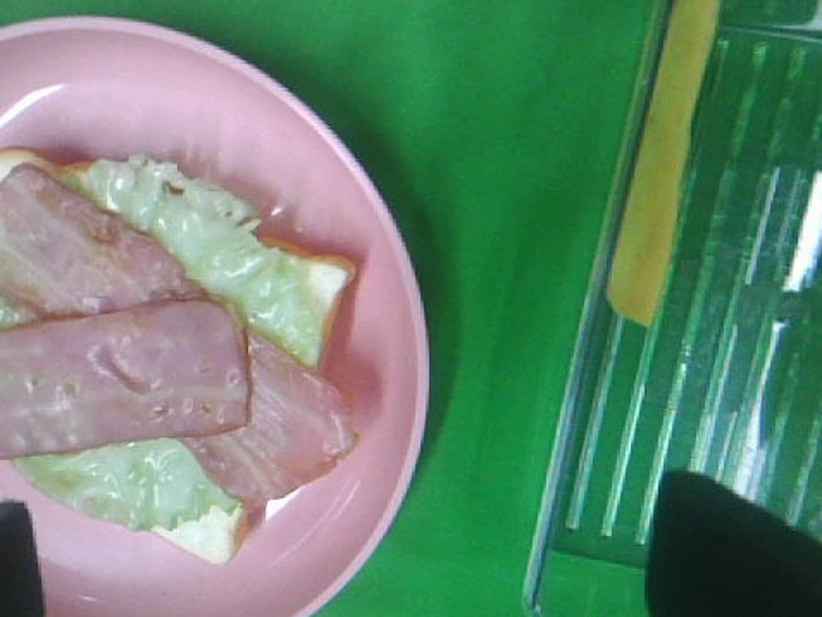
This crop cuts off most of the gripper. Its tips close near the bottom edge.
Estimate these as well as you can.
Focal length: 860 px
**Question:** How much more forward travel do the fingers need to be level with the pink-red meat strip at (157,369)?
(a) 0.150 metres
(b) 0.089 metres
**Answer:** (a) 0.150 metres

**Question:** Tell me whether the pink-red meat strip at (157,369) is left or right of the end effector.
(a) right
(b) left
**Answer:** (b) left

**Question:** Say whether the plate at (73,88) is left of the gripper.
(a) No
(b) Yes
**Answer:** (b) Yes

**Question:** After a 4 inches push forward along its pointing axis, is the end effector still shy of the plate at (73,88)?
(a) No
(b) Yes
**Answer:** (b) Yes

